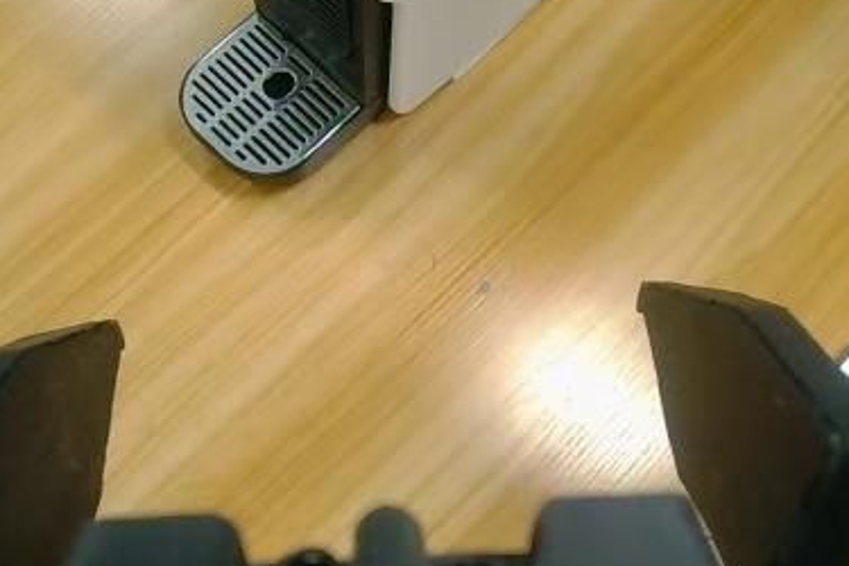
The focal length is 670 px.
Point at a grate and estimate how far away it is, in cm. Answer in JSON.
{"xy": [261, 103], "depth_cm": 36.9}
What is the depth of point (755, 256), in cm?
38.4
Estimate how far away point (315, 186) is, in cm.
38.5
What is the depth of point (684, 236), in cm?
38.6
